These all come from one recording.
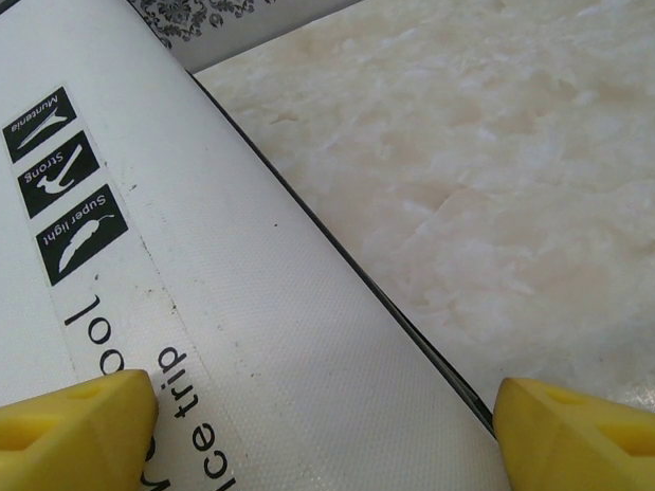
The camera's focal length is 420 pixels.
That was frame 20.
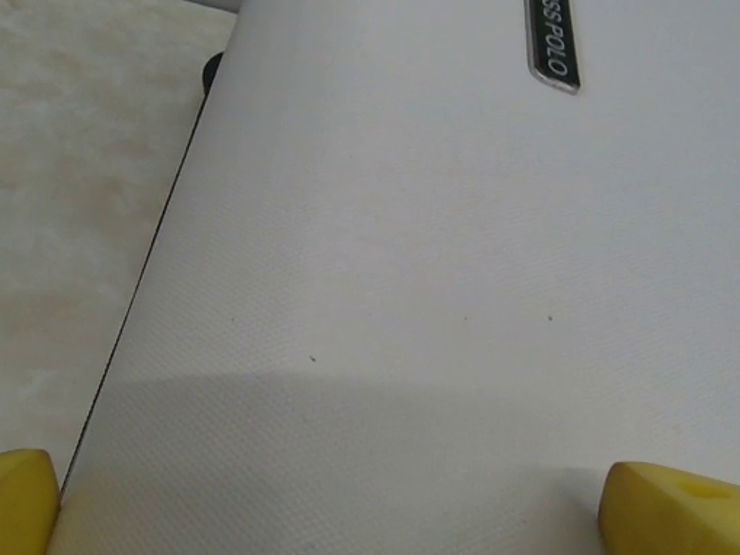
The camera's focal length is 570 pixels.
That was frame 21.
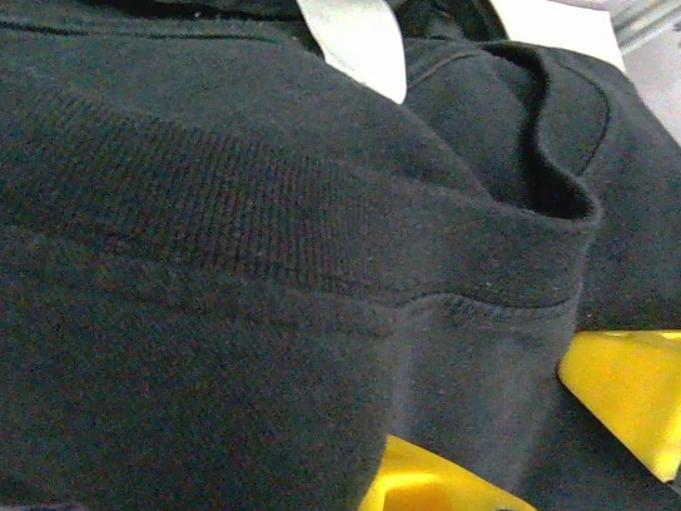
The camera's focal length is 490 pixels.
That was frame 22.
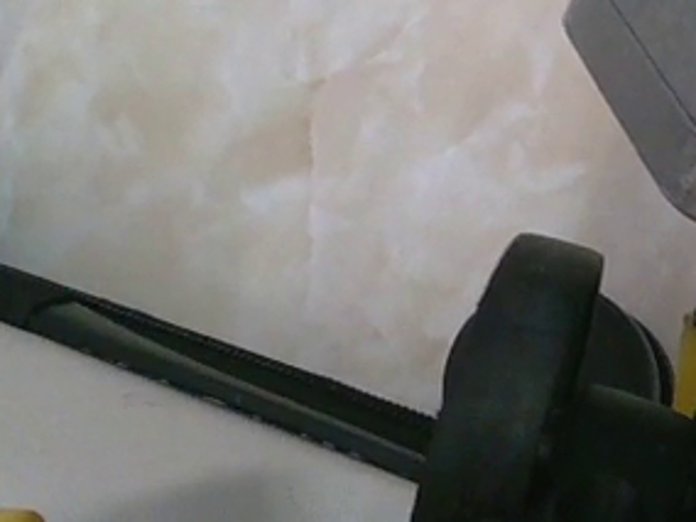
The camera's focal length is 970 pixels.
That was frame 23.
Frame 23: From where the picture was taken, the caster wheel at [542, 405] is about 106 millimeters away.
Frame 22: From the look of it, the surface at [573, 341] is 144 millimeters from the camera.
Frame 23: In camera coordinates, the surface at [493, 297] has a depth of 114 millimeters.
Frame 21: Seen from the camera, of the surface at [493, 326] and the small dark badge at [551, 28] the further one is the small dark badge at [551, 28].
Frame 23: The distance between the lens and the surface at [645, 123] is 102 millimeters.
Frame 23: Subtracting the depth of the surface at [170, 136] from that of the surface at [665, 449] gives -235 millimeters.
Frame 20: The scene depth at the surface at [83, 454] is 67 millimeters.
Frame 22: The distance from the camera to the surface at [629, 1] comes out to 608 millimeters.
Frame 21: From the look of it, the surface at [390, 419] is 93 millimeters from the camera.
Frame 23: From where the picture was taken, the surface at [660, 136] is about 99 millimeters away.
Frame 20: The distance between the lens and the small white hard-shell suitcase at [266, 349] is 97 millimeters.
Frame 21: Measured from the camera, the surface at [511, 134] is 131 millimeters away.
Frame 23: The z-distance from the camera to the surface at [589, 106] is 296 millimeters.
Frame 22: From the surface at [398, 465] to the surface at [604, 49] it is 651 millimeters.
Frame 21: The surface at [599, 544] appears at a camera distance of 94 millimeters.
